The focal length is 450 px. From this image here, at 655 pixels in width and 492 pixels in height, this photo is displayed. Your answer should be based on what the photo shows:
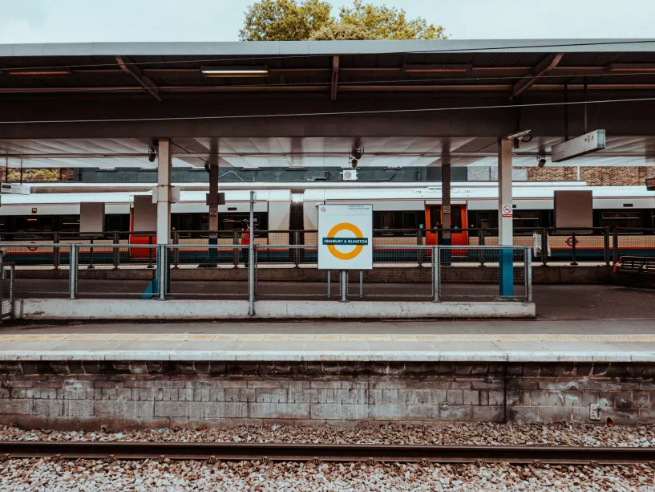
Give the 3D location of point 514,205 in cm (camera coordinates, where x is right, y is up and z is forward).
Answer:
(749, 164, 1787)

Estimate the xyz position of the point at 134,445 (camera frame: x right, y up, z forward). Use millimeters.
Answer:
(-2304, -2385, 5470)

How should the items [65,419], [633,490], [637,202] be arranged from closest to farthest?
[633,490]
[65,419]
[637,202]

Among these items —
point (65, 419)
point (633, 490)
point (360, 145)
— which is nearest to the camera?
point (633, 490)

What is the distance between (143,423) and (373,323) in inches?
171

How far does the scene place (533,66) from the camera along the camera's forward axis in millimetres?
8936

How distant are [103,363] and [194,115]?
21.2 feet

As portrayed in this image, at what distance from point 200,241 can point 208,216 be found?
92.9 inches

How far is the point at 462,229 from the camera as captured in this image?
44.9 ft

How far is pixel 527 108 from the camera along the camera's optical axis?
10.5 meters

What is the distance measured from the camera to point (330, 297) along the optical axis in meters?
9.83

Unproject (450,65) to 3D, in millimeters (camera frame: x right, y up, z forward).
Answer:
(2458, 3586, 8903)

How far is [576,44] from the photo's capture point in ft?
26.0

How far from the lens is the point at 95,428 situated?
6355 mm

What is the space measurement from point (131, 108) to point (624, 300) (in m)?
12.8

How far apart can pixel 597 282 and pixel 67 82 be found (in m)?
15.3

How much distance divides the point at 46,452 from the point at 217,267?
8.07 metres

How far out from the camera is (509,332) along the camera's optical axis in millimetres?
7751

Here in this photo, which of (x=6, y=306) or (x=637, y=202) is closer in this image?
(x=6, y=306)

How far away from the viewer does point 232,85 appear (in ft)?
33.2

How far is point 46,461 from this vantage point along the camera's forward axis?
537 centimetres

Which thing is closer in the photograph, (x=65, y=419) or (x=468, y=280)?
(x=65, y=419)

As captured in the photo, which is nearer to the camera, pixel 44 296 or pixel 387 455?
pixel 387 455
